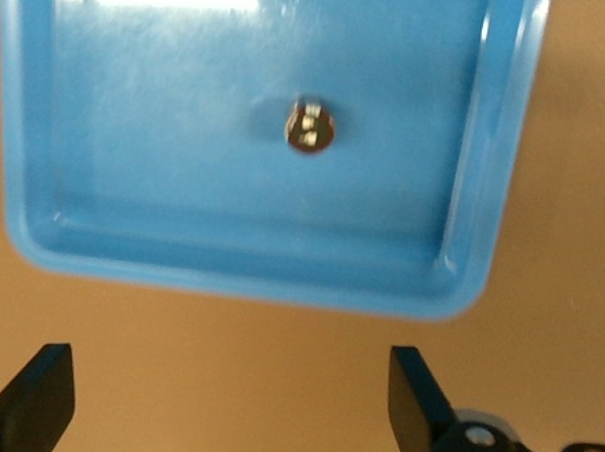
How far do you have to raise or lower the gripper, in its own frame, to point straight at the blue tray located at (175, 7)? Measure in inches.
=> 6.1 inches up
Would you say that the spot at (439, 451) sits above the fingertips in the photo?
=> no
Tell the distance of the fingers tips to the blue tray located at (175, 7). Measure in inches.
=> 10.2 inches
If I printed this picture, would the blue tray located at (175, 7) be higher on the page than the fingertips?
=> yes
